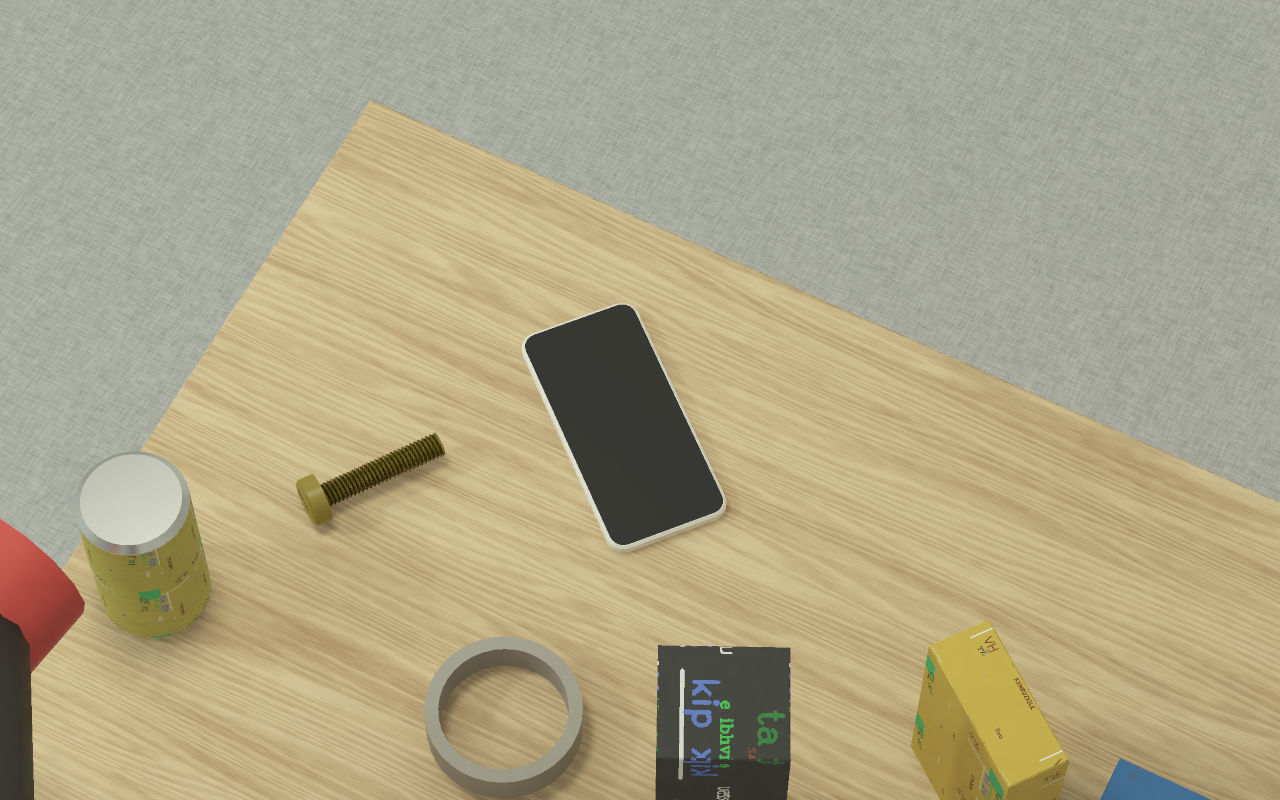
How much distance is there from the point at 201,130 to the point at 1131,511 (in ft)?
4.783

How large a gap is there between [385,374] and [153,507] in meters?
0.229

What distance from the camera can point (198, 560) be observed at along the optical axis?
205.7 cm

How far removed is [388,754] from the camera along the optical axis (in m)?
2.063

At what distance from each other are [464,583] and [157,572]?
19.6 cm

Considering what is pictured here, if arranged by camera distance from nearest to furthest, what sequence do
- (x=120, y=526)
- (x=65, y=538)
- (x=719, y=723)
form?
1. (x=719, y=723)
2. (x=120, y=526)
3. (x=65, y=538)

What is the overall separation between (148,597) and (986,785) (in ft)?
1.628

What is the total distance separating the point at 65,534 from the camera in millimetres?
3163

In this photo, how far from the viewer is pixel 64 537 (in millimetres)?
3162

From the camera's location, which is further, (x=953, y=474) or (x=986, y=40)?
(x=986, y=40)

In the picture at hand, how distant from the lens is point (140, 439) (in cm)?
320.9

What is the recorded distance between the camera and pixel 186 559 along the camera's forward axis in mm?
2034

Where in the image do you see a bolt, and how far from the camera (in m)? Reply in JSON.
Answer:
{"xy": [364, 477], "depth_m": 2.127}

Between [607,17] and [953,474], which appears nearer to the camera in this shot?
[953,474]

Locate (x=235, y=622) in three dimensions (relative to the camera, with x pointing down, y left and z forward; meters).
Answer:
(0.133, 0.241, 2.103)

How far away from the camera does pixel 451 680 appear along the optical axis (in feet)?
6.786

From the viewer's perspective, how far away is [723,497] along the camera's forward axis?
2134 millimetres

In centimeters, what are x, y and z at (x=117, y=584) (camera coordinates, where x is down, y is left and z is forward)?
(10.6, 30.1, 203.3)
